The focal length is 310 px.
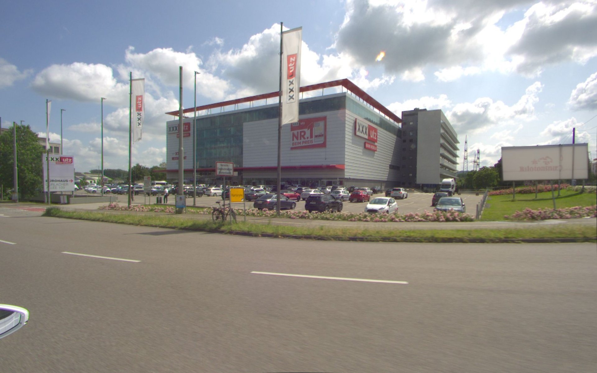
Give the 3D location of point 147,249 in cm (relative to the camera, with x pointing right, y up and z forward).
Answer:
(-413, -150, 834)

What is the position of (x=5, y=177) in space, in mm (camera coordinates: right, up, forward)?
(-37650, 1855, 39113)

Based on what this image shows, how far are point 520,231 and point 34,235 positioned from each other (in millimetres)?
15977

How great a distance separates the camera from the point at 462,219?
45.4 feet

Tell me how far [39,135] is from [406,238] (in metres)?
53.0

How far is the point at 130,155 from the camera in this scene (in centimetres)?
2596

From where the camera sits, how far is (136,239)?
406 inches

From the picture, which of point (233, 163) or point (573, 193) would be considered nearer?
point (233, 163)

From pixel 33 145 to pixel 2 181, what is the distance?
5.89 meters

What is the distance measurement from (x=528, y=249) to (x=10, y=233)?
57.3 ft

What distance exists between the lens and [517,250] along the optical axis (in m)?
7.63

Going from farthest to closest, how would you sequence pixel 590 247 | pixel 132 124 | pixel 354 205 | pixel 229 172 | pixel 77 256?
pixel 354 205, pixel 132 124, pixel 229 172, pixel 590 247, pixel 77 256

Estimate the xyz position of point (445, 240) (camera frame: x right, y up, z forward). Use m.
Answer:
(4.50, -1.42, 9.35)

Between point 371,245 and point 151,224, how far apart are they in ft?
37.3

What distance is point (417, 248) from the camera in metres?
8.25

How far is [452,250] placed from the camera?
7.84 metres

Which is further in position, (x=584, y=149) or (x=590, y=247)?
(x=584, y=149)

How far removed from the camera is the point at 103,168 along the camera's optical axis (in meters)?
42.0

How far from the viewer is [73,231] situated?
40.2ft

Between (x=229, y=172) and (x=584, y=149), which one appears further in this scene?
(x=584, y=149)

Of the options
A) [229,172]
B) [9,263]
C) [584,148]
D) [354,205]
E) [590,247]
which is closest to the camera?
[9,263]

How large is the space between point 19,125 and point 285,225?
159 feet

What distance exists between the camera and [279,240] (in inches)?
400
